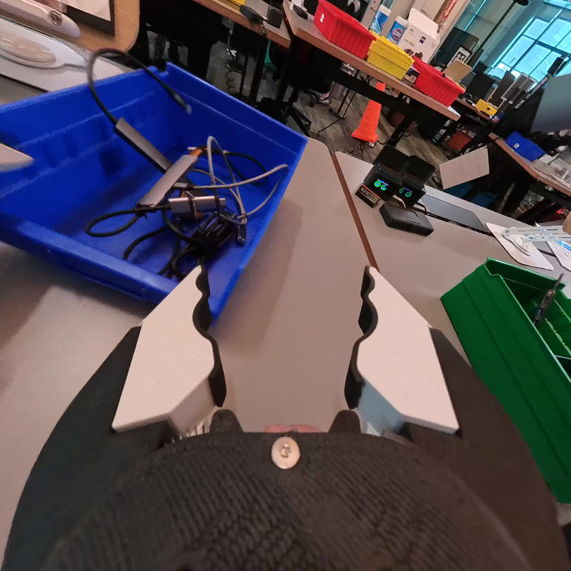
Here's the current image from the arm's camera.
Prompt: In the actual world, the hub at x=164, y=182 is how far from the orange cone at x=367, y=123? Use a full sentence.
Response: Measured point to point, the hub at x=164, y=182 and the orange cone at x=367, y=123 are 332.8 centimetres apart.

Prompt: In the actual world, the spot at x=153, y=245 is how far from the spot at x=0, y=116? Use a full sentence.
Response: Measured point to point, the spot at x=153, y=245 and the spot at x=0, y=116 are 14.0 centimetres apart.

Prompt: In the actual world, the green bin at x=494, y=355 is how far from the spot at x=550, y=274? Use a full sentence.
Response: Measured point to point, the green bin at x=494, y=355 and the spot at x=550, y=274 are 65.3 centimetres apart.

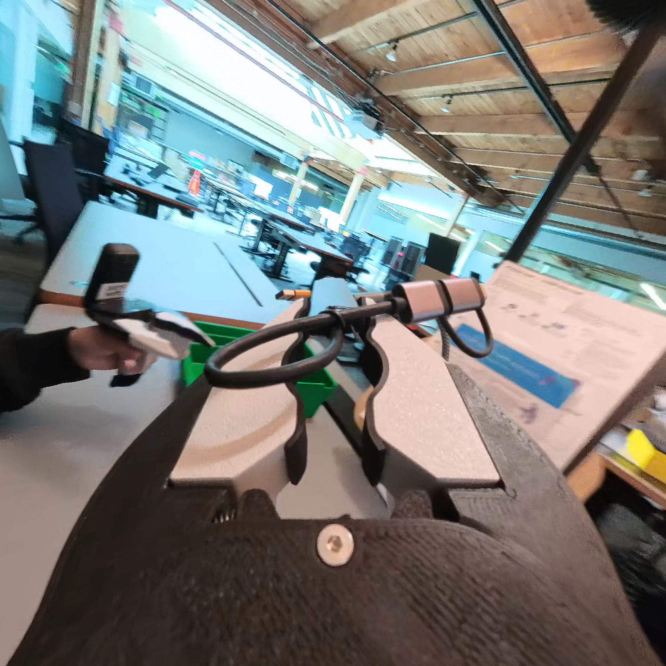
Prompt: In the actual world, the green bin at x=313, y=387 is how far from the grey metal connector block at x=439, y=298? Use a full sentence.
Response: Measured point to point, the green bin at x=313, y=387 and the grey metal connector block at x=439, y=298 are 54.5 centimetres apart.

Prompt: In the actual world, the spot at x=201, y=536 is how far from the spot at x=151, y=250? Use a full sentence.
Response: Measured point to point, the spot at x=201, y=536 and the spot at x=151, y=250 are 145.9 centimetres apart.

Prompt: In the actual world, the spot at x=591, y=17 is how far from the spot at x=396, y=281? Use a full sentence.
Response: Measured point to point, the spot at x=591, y=17 and the spot at x=396, y=281 are 288.7 centimetres apart.

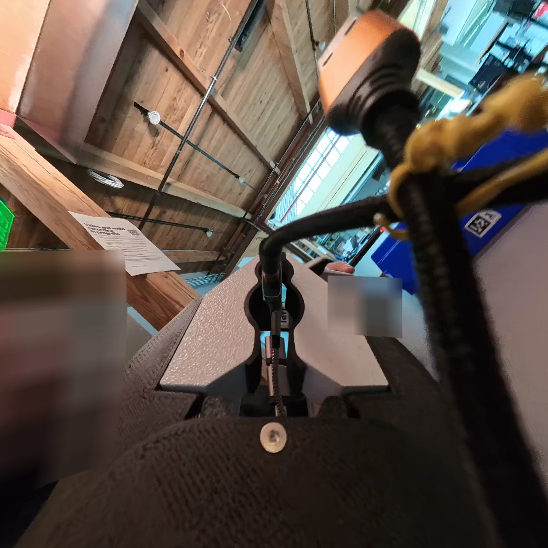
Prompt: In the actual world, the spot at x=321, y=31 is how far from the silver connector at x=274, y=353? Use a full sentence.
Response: Measured point to point, the spot at x=321, y=31 and the silver connector at x=274, y=353 are 561.1 centimetres apart.

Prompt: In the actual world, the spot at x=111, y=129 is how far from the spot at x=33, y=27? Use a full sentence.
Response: Measured point to point, the spot at x=111, y=129 and the spot at x=33, y=27 are 116.4 centimetres apart.

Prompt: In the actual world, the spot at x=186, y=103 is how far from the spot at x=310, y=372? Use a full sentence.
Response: Measured point to point, the spot at x=186, y=103 and the spot at x=310, y=372 are 361.0 centimetres apart.

